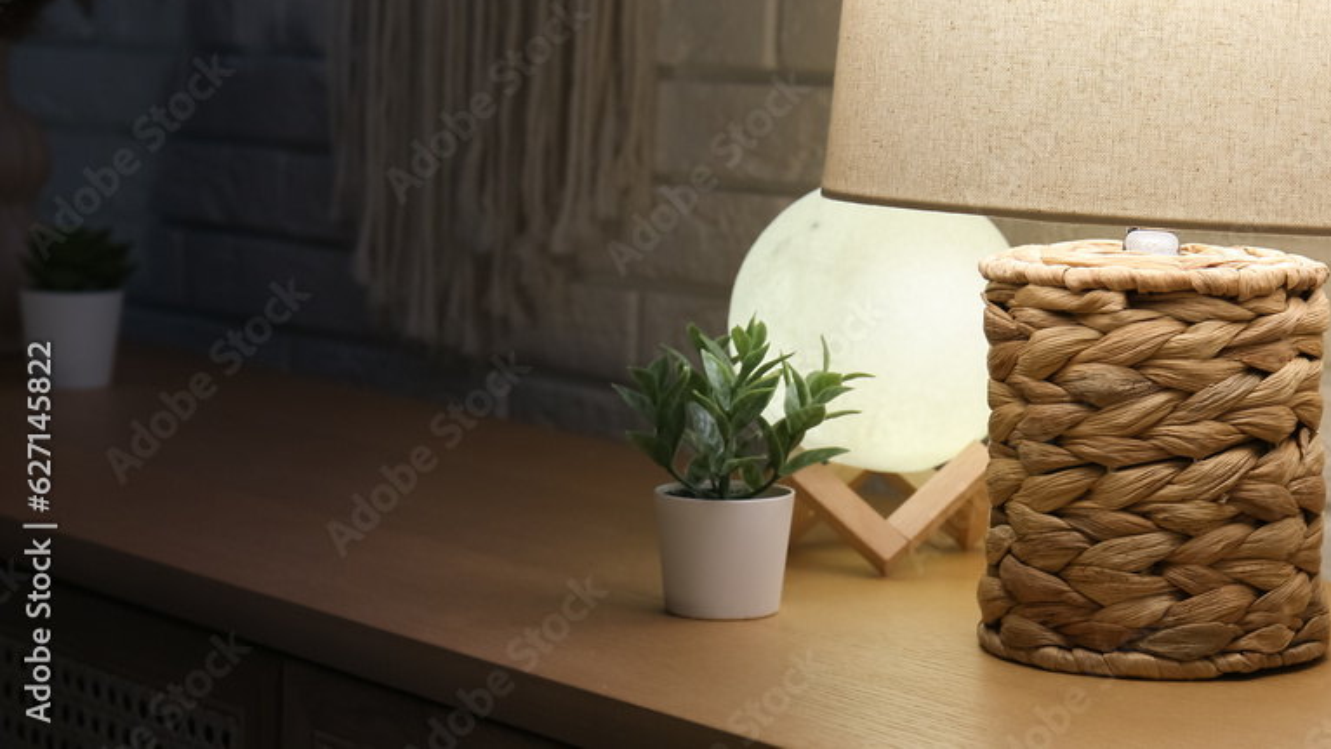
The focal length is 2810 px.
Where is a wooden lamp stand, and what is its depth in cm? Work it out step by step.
Location: (906, 520)
Edge pixels: (796, 513), (987, 499)
Size in the image = √((987 - 796)² + (513 - 499)²) = 192 px
Physical size ≈ 9.5 cm
Depth = focal length × physical size / size in the image = 2810 × 9.5 / 192 = 139.0 cm
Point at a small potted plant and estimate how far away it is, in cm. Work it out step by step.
Location: (727, 464)
Edge pixels: (716, 617), (737, 329)
Size in the image = √((737 - 716)² + (617 - 329)²) = 289 px
Physical size ≈ 13.3 cm
Depth = focal length × physical size / size in the image = 2810 × 13.3 / 289 = 129.3 cm
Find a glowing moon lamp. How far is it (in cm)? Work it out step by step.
Location: (880, 322)
Edge pixels: (803, 197), (960, 447)
Size in the image = √((960 - 803)² + (447 - 197)²) = 295 px
Physical size ≈ 14.5 cm
Depth = focal length × physical size / size in the image = 2810 × 14.5 / 295 = 138.1 cm
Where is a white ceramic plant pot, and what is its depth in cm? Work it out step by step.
Location: (723, 553)
Edge pixels: (662, 565), (789, 539)
Size in the image = √((789 - 662)² + (565 - 539)²) = 130 px
Physical size ≈ 5.9 cm
Depth = focal length × physical size / size in the image = 2810 × 5.9 / 130 = 127.5 cm
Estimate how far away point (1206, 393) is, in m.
1.195
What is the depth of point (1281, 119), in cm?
113.2
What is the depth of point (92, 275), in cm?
181.6
